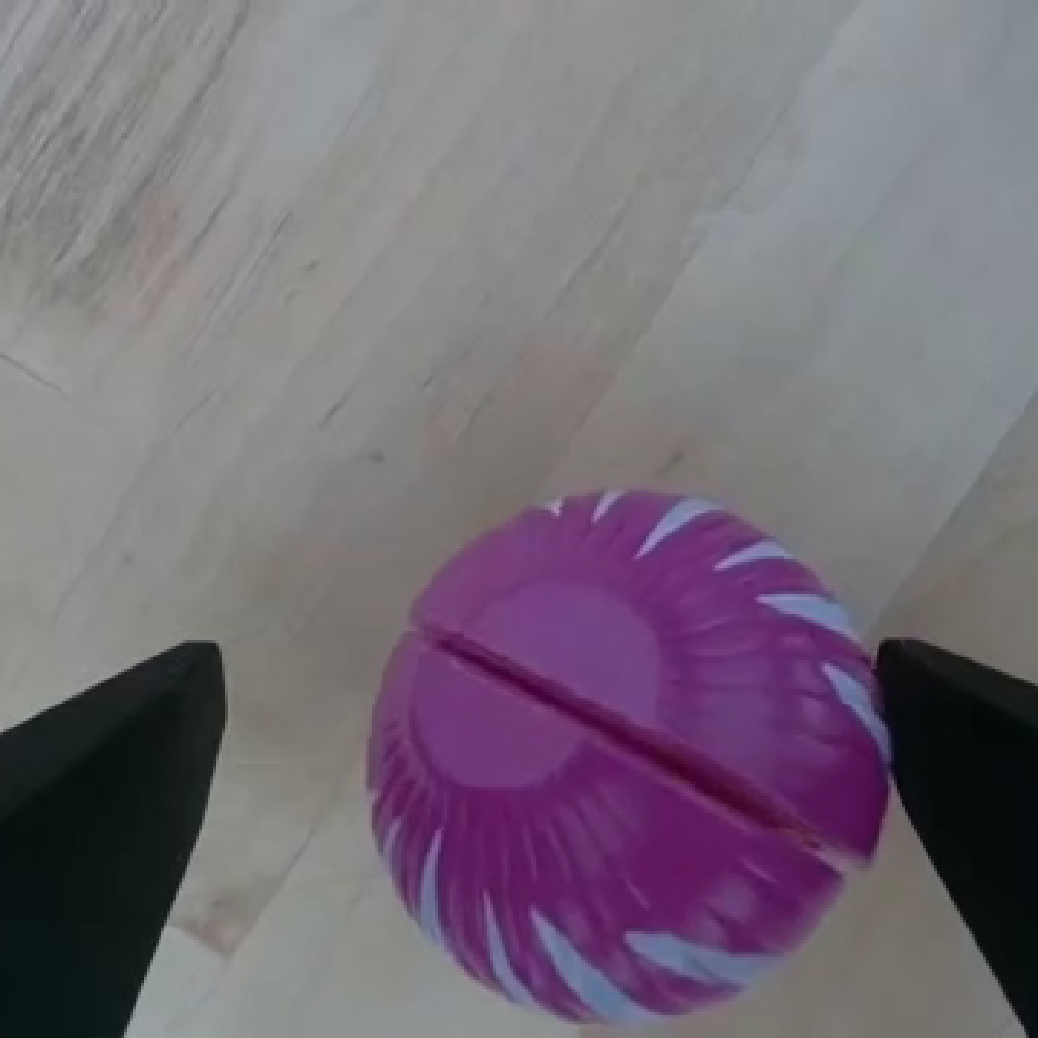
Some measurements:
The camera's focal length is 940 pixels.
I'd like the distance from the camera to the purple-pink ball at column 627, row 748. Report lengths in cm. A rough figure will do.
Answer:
9
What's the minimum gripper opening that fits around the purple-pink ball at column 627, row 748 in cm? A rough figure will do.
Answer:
5
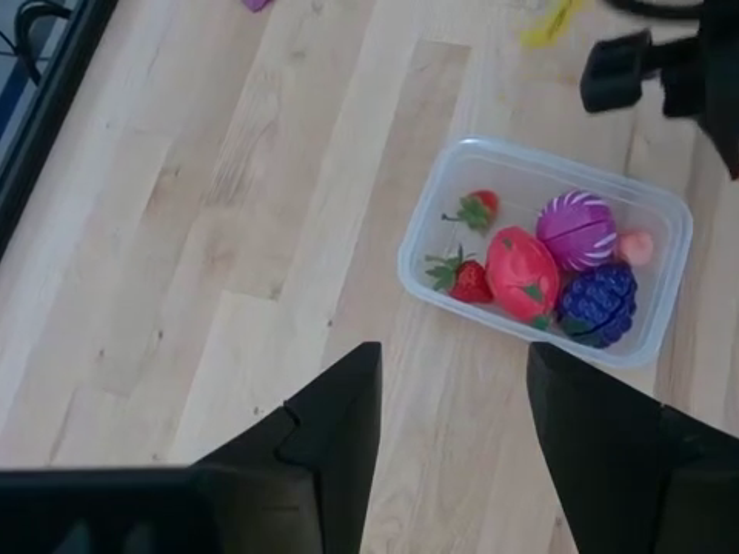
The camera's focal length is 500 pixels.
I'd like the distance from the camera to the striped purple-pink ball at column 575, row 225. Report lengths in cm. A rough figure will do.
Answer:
33
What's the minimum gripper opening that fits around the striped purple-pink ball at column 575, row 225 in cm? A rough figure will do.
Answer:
5
